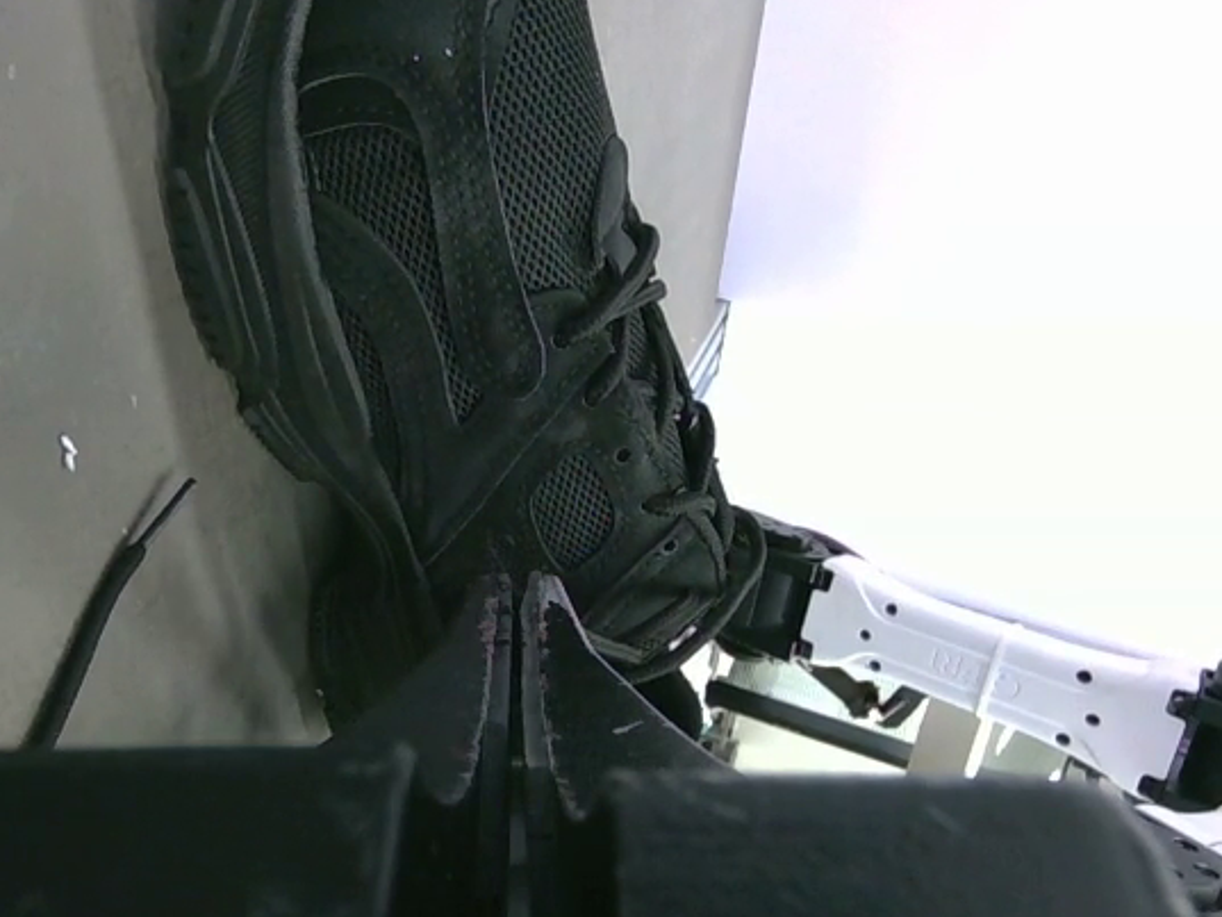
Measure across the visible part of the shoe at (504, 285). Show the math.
Physical size ≈ 9.8 cm
Endpoints: (229, 370), (657, 239)
Apparent size = √((657 - 229)² + (370 - 239)²) = 448 px
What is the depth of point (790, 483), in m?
0.918
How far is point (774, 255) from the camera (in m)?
0.794
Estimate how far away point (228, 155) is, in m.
0.160
